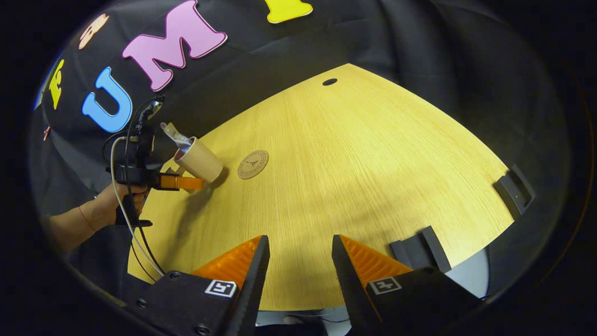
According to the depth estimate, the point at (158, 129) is 62.1 centimeters from the camera.
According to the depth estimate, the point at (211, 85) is 55.6 centimeters from the camera.
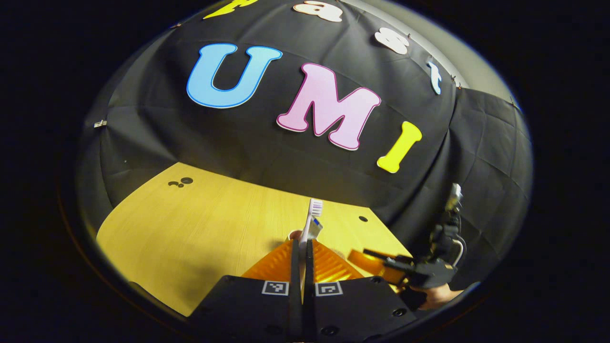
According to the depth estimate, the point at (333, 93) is 47.5 centimeters from the camera.
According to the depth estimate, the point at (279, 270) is 8.0 centimeters from the camera.
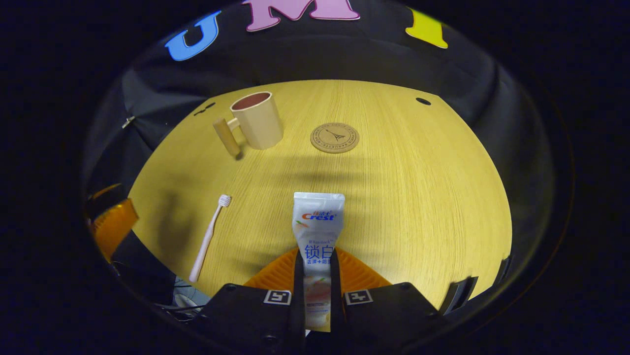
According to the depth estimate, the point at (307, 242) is 12.3 centimeters from the camera.
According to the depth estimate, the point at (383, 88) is 42.5 centimeters from the camera.
